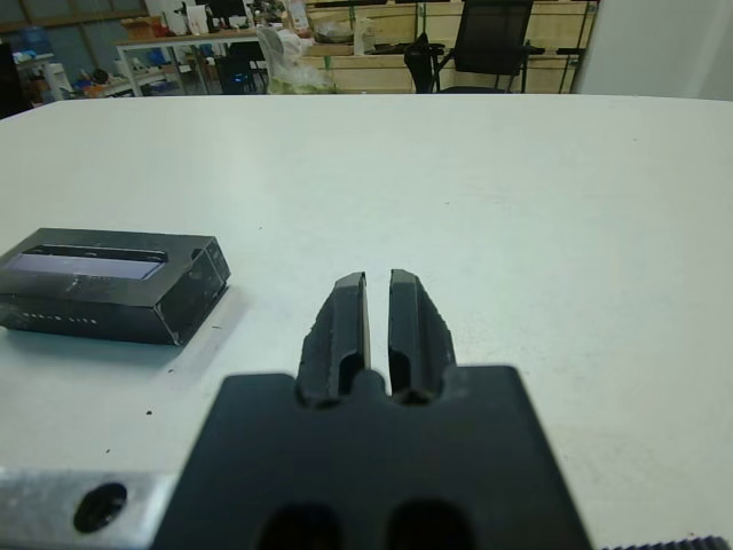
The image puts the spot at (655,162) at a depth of 12.4 inches.
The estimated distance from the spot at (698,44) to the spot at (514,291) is 107.0 inches.
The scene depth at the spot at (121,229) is 10.1 inches.
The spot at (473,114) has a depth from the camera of 18.4 inches.
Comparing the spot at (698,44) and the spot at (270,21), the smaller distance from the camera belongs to the spot at (698,44).
